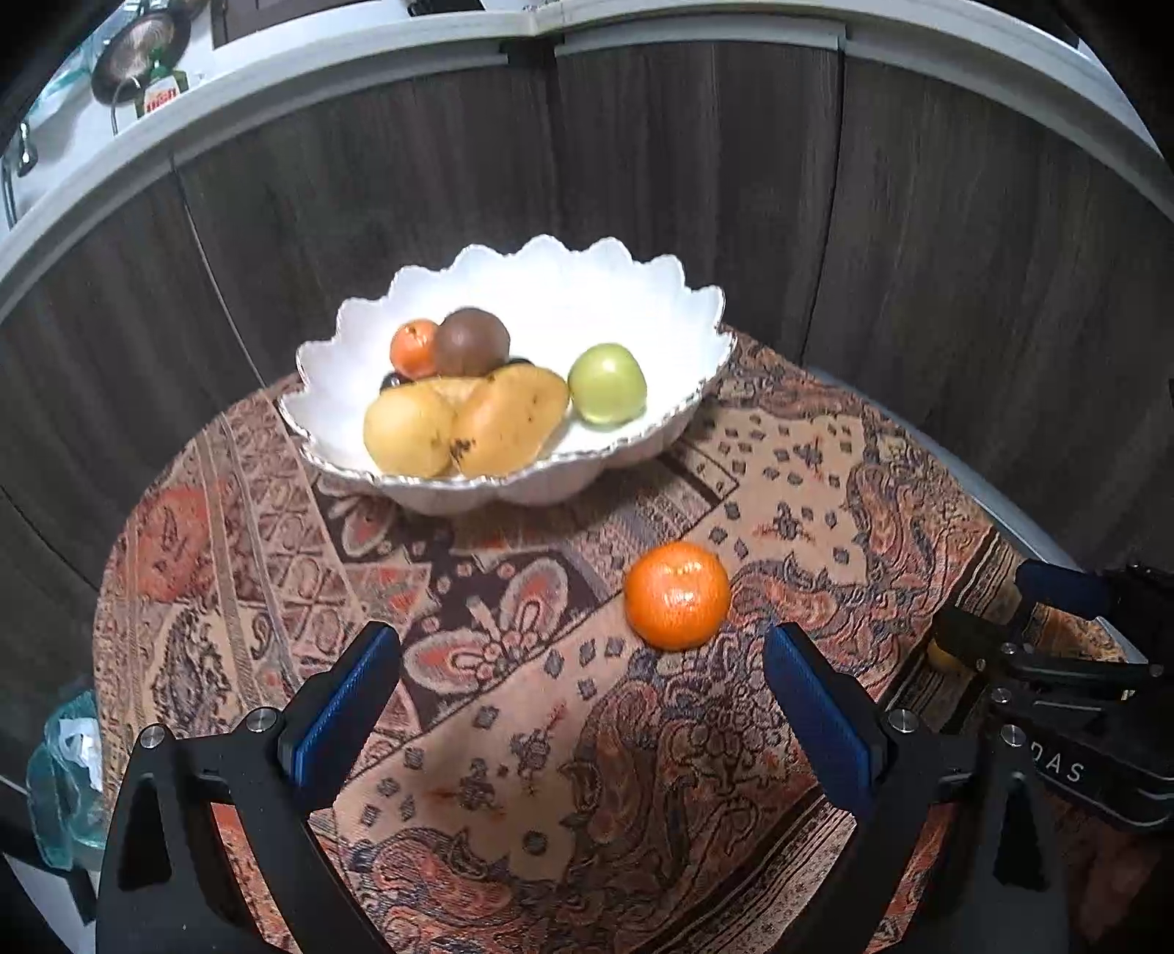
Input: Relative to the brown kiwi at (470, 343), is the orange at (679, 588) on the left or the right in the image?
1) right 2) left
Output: 1) right
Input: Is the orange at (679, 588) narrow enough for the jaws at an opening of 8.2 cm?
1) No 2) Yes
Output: 2) Yes
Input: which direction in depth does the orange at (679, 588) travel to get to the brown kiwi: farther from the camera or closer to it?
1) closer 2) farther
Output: 2) farther
